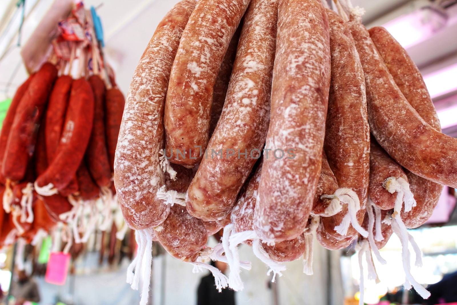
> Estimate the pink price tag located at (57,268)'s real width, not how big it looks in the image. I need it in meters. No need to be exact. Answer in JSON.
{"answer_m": 0.04}
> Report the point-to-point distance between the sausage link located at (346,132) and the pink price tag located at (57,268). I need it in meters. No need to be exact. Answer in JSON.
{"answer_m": 0.70}
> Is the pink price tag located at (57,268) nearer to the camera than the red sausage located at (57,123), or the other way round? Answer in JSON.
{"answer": "red sausage"}
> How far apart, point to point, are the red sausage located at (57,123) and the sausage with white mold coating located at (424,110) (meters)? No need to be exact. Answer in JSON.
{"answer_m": 0.44}
